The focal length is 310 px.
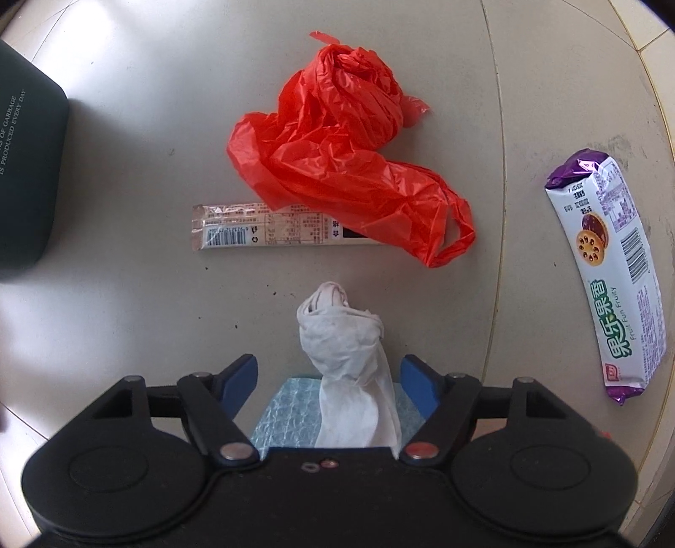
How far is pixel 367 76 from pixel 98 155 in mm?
206

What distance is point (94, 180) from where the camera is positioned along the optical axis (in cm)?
17.8

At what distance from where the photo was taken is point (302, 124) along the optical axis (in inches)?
5.67

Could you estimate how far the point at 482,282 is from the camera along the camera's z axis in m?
0.17

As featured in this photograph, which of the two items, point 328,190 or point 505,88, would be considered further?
point 505,88

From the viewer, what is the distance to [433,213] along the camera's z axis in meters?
0.14

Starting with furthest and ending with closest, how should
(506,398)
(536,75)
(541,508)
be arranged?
(536,75), (506,398), (541,508)

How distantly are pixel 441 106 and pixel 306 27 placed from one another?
0.12 meters

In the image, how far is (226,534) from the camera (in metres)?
0.03

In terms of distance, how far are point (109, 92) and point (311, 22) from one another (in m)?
0.18

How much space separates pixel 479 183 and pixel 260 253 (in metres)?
0.14

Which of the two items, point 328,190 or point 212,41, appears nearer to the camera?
point 328,190

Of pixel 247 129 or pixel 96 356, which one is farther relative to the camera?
pixel 96 356

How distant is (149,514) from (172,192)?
0.611 ft

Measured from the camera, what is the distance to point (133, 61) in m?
0.18

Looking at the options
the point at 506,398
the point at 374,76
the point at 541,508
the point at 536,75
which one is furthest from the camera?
the point at 536,75

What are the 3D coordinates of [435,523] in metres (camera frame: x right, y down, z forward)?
(0.016, 0.038, 0.037)

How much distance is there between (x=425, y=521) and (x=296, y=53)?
24.6 cm

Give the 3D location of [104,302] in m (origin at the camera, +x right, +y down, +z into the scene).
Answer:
(-0.161, 0.013, 0.178)

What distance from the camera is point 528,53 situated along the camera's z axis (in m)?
0.17

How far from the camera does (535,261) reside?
17.1 centimetres

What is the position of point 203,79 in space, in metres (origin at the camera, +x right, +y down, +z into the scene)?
(-0.093, -0.149, 0.176)

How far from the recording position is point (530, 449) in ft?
0.16
